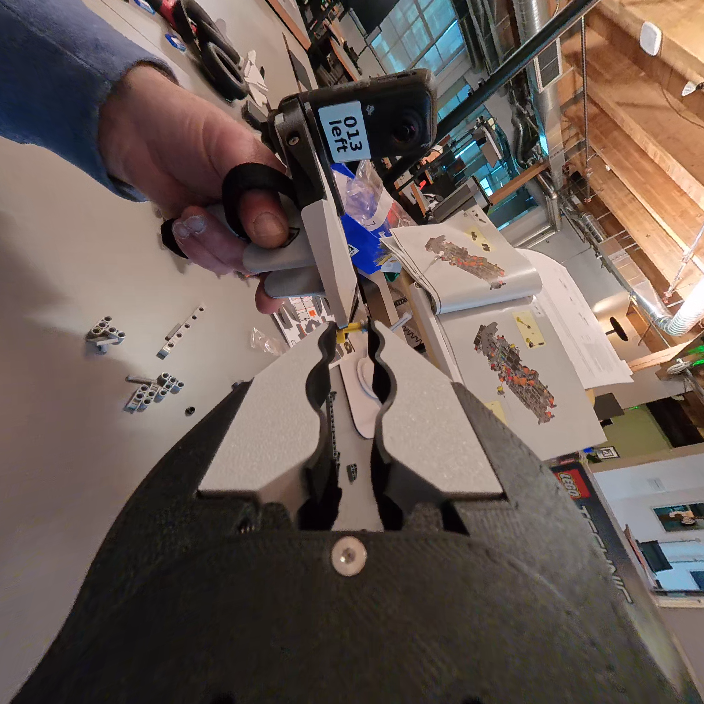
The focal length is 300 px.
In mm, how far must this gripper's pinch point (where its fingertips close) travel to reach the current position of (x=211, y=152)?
129

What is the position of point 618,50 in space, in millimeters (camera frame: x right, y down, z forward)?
(3644, -4126, 4046)

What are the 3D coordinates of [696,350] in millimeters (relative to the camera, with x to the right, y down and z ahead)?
(5312, -20, 4555)

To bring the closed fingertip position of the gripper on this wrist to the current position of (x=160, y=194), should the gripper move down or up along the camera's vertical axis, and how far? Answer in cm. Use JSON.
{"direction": "up", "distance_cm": 8.8}

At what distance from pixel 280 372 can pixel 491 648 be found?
7.9 centimetres

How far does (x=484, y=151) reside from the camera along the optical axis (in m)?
2.158

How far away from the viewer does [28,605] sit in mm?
179

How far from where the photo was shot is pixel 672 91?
3558mm

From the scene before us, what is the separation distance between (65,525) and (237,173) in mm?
258

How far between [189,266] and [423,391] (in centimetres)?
38.4

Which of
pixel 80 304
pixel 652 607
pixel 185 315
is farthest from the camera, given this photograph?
pixel 652 607

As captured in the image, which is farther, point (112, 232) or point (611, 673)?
point (112, 232)

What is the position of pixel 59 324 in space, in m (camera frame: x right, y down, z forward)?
(-0.246, -0.023, 0.248)

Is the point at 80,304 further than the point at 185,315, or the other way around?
the point at 185,315

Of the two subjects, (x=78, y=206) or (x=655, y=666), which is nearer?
(x=655, y=666)

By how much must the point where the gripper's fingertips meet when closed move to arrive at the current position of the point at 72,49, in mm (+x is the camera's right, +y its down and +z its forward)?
(-148, -145, 3)

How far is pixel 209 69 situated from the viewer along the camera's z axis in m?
0.590

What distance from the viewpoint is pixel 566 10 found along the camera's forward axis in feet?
2.666

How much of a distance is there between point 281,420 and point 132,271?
1.105 feet

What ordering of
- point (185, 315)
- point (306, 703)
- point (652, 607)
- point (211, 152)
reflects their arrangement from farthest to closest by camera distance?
point (652, 607)
point (185, 315)
point (211, 152)
point (306, 703)

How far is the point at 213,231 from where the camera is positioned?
187 mm

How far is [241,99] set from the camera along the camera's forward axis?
2.084ft

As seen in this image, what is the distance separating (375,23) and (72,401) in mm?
7046

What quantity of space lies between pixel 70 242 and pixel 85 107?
6.67 inches

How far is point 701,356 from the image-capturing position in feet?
15.699

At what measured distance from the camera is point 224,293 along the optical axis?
0.400m

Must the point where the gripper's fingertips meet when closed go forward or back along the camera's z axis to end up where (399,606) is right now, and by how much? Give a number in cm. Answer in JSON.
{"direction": "back", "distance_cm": 10.9}
